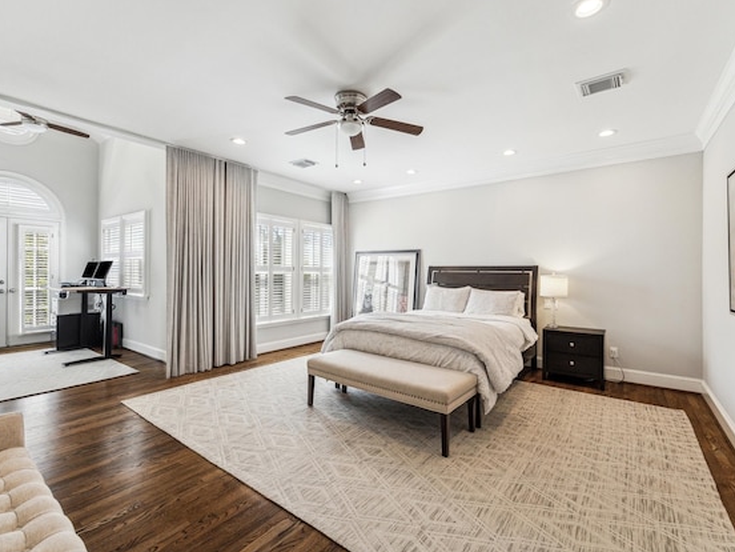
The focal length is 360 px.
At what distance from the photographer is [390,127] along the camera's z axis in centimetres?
308

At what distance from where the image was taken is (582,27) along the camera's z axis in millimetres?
2183

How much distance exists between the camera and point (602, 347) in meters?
4.01

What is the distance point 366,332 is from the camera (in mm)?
3713

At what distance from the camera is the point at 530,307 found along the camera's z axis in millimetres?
4776

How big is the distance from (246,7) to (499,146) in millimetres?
3200

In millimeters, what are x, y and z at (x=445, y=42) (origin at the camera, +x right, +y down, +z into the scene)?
(516, -1542, 2332)

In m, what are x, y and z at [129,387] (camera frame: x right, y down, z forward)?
(-2.70, 1.26, 4.07)

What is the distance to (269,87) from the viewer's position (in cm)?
294

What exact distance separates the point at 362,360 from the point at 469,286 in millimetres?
2619

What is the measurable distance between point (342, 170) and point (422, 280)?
2236mm

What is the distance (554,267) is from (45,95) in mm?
5796

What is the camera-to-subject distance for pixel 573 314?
4.65 m

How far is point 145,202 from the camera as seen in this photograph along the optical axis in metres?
5.54

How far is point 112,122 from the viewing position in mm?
3731

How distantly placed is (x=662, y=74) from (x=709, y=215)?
1.76 m

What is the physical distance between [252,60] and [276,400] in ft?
9.90

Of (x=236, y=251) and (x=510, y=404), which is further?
(x=236, y=251)

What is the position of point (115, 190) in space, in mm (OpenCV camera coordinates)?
(-4513, -1541, 6365)

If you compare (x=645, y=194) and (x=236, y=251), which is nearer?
(x=645, y=194)

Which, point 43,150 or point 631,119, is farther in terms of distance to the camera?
point 43,150

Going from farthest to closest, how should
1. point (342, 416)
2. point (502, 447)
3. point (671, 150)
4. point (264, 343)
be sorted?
point (264, 343), point (671, 150), point (342, 416), point (502, 447)

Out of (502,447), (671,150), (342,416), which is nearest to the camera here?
(502,447)
